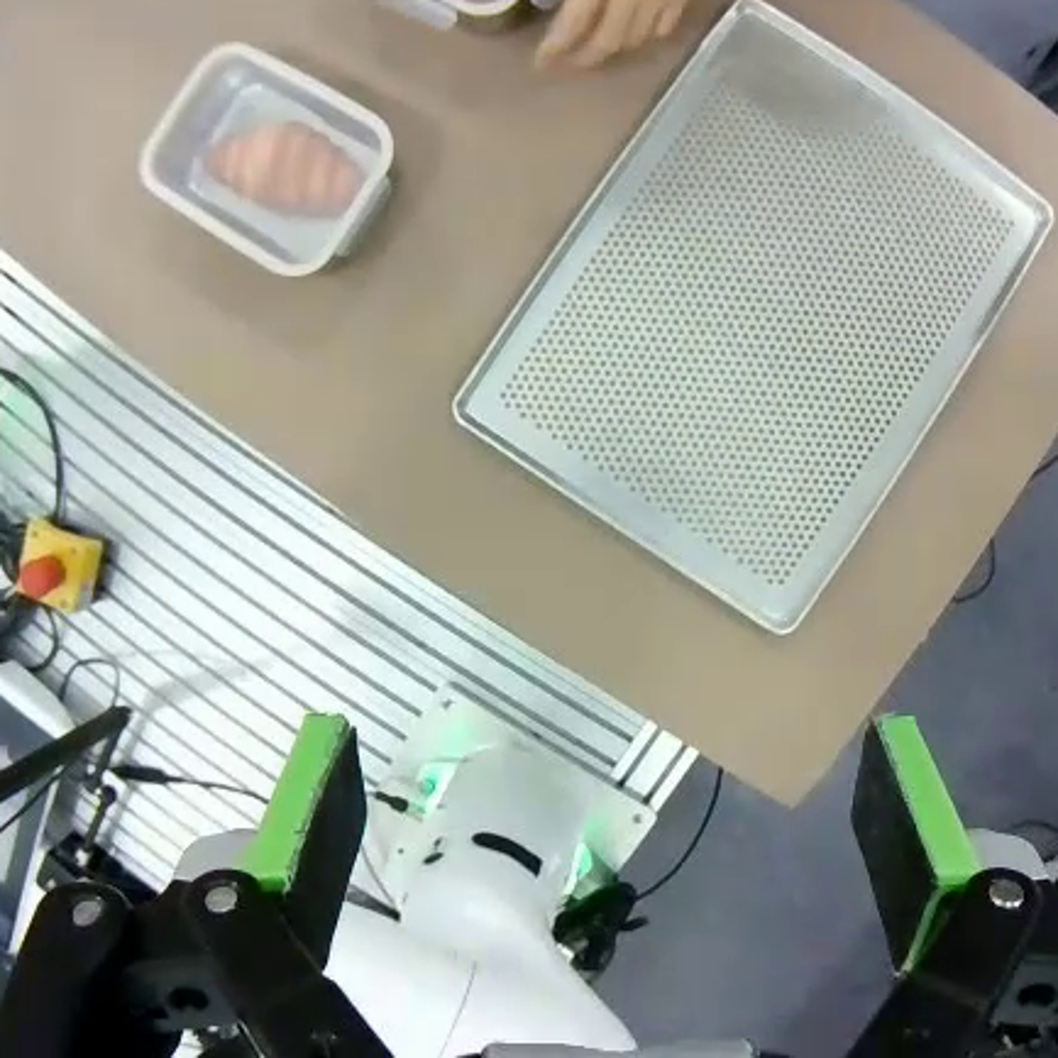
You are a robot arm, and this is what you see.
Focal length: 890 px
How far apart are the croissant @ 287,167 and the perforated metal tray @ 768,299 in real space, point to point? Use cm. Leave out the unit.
37.8

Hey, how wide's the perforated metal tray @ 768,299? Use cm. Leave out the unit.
30.8

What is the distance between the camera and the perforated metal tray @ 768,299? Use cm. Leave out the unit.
64.5

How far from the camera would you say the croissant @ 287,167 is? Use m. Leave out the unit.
0.610

